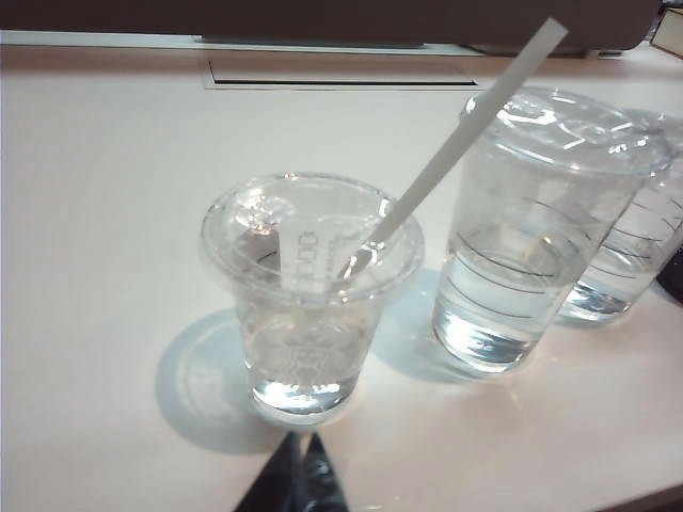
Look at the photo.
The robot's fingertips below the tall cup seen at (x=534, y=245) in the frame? yes
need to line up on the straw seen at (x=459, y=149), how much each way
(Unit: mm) 48 to the right, 28 up
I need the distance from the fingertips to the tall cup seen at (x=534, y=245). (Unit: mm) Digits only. 170
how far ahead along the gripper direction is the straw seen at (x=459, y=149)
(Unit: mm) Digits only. 110
